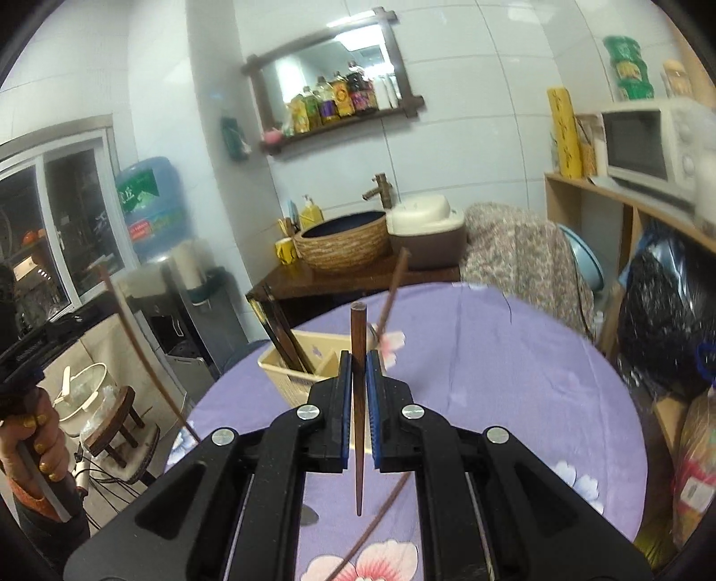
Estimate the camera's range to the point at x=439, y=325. I'd say 20.9 inches.
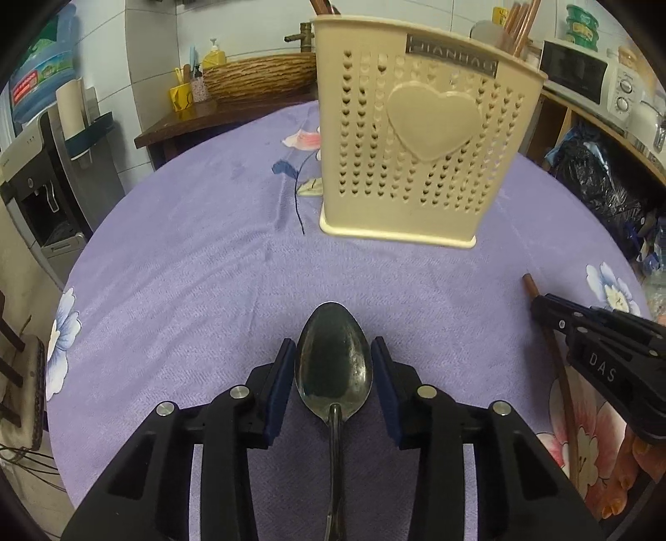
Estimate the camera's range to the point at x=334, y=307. I'd say 4.9 inches.
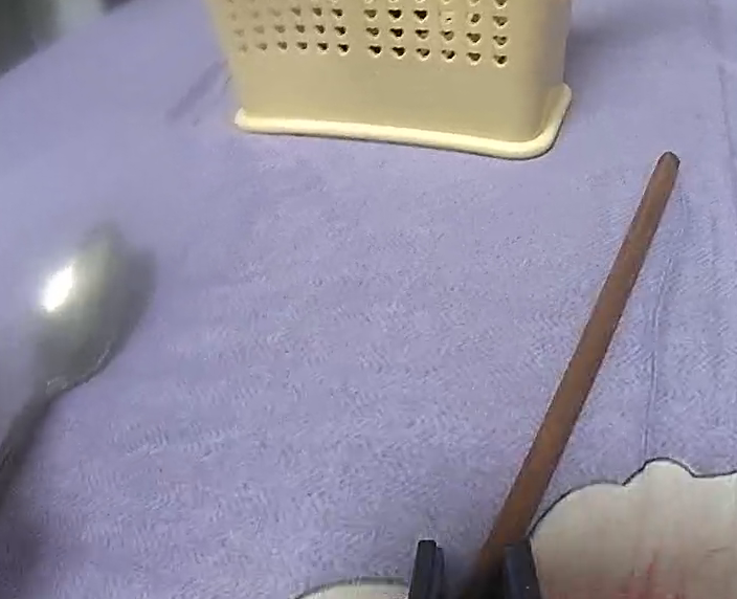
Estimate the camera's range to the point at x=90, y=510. I'd say 5.7 inches.
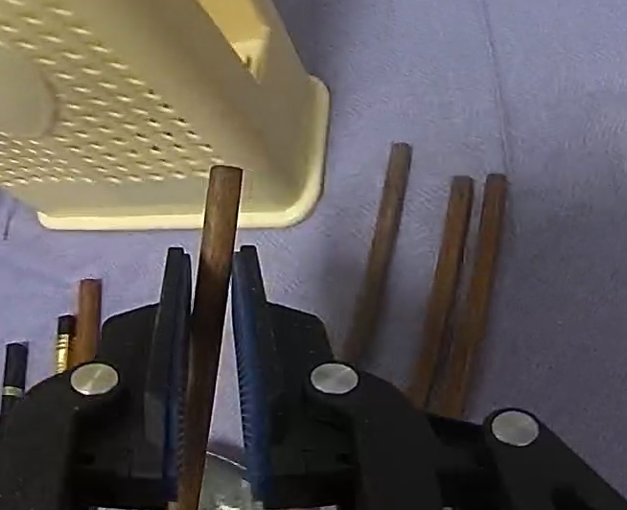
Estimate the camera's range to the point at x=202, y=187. I'd say 6.4 inches.
